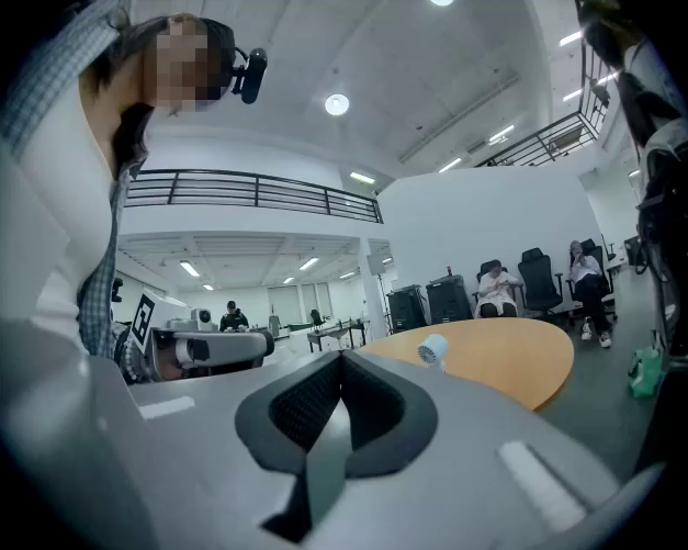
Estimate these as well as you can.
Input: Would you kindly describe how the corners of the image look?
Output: The corners are darkened, as is common with a wide fisheye lens.
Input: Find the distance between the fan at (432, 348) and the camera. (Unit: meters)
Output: 0.31
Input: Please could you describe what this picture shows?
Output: A wide-angle view from a gripper shows a large white room with a wooden table, office chairs, an upper-level railing and several people.
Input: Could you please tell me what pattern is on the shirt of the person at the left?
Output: A checked pattern
